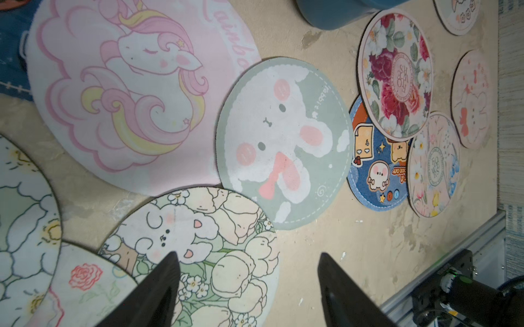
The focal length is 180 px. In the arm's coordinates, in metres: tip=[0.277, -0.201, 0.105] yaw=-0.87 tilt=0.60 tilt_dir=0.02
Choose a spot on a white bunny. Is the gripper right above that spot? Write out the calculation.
White bunny: at (204, 248)
Going straight down, the gripper lands at: (220, 214)
Error right in the image: about -0.015 m
Error up in the image: about -0.030 m
Image right, in the arm's axes = (cos(yaw), sin(yaw)) = (cos(-0.87), sin(-0.87)) = (0.645, -0.764)
Image up, in the arm's axes = (-sin(yaw), cos(yaw)) = (0.764, 0.645)
Move = error right * image right + error up * image up = -0.015 * (0.645, -0.764) + (-0.030) * (0.764, 0.645) = (-0.033, -0.008) m
Target = tip + move = (0.277, -0.201) + (-0.033, -0.008) = (0.244, -0.209) m
Distance to move = sqrt((-0.033)^2 + (-0.008)^2) = 0.034 m
Lined up (within 0.02 m)? 0.034 >= 0.02, so no
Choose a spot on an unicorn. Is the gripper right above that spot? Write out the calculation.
Unicorn: at (127, 85)
Going straight down, the gripper lands at: (220, 214)
Error right in the image: about -0.072 m
Error up in the image: about 0.104 m
Image right, in the arm's axes = (cos(yaw), sin(yaw)) = (cos(-0.87), sin(-0.87)) = (0.645, -0.764)
Image up, in the arm's axes = (-sin(yaw), cos(yaw)) = (0.764, 0.645)
Move = error right * image right + error up * image up = -0.072 * (0.645, -0.764) + 0.104 * (0.764, 0.645) = (0.033, 0.122) m
Target = tip + move = (0.277, -0.201) + (0.033, 0.122) = (0.310, -0.079) m
Distance to move = sqrt(0.033^2 + 0.122^2) = 0.126 m
Lined up (within 0.02 m)? 0.126 >= 0.02, so no
